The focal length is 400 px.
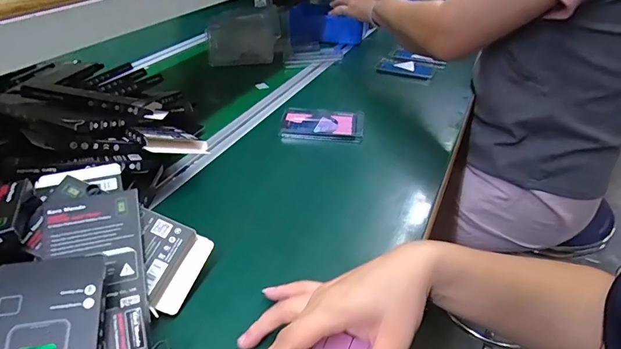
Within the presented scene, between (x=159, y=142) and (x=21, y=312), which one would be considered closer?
(x=21, y=312)

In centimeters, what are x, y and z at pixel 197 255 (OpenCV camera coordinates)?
(-10.7, 7.7, 37.9)

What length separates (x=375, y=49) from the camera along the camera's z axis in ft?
3.01

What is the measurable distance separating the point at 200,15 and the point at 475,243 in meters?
0.76

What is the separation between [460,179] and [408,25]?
30.2 cm

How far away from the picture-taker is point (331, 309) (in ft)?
0.93

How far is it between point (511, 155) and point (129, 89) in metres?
0.61

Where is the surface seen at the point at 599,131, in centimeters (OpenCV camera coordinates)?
(44.7, -6.7, 61.7)

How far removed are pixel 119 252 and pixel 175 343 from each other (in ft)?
0.29

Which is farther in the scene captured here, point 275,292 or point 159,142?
point 159,142

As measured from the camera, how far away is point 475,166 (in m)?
0.72

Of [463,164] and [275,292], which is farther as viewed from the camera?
[463,164]

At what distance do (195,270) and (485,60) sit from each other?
562mm

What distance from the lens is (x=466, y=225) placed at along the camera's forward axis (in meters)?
0.75

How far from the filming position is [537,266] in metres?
0.35

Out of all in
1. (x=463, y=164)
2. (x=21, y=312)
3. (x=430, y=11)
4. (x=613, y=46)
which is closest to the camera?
(x=21, y=312)

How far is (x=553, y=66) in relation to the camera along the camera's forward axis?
599mm

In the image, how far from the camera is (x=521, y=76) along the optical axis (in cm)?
61.2

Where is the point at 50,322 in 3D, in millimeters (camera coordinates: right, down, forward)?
(-184, 105, 282)

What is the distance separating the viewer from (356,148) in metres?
0.59

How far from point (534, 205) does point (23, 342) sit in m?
0.71

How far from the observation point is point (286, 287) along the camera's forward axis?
1.171 ft

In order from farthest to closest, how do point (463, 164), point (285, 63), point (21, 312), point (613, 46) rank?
point (285, 63) → point (463, 164) → point (613, 46) → point (21, 312)
